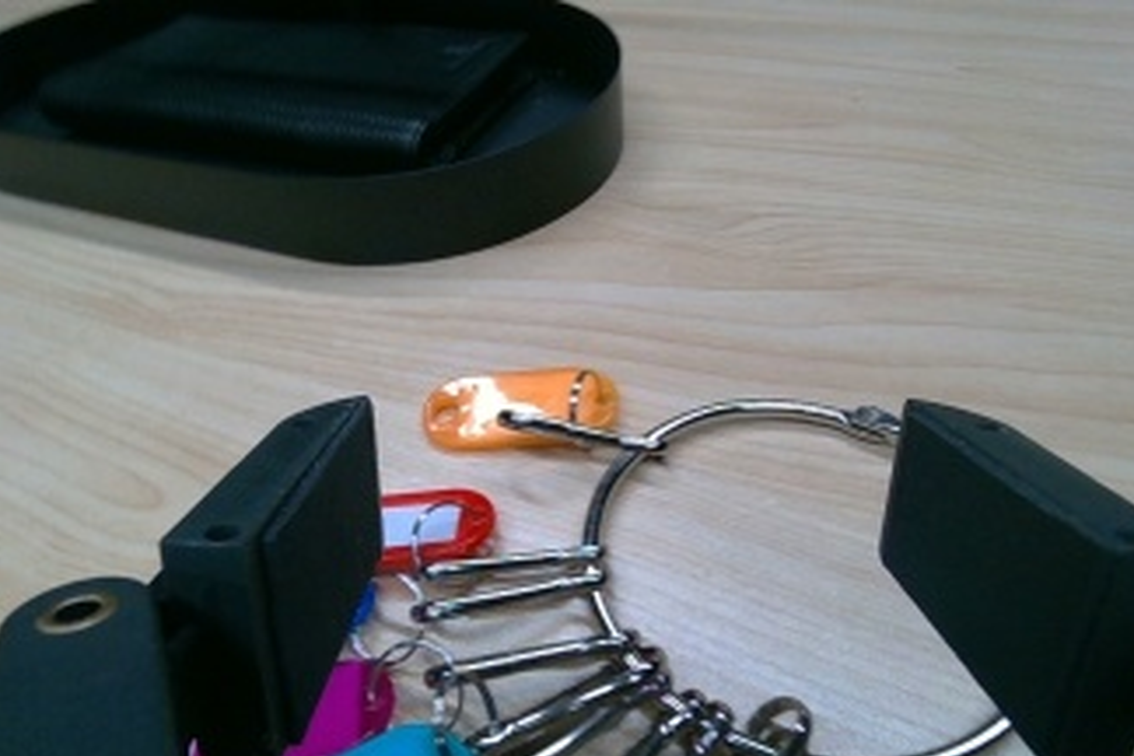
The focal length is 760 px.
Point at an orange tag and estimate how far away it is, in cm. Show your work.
Location: (568, 393)
Endpoints: (424, 414), (616, 403)
Apparent size = sqrt((616 - 424)**2 + (414 - 403)**2) = 192 px
Actual size ~ 4.7 cm
Distance = focal length * actual size / apparent size = 760 * 4.7 / 192 = 18.6 cm
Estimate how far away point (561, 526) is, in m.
0.165
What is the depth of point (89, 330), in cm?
22.8
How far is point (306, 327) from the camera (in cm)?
22.0
